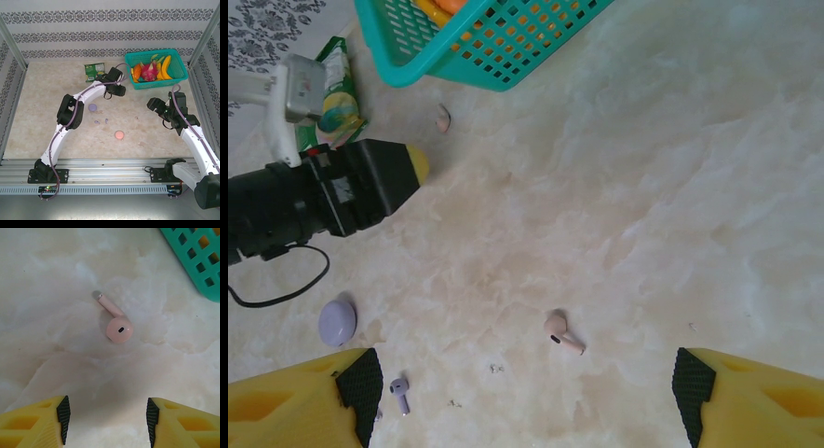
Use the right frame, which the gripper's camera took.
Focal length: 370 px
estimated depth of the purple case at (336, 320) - 382 mm.
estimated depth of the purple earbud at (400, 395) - 332 mm.
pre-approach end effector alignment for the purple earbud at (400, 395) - 115 mm left, then 209 mm down.
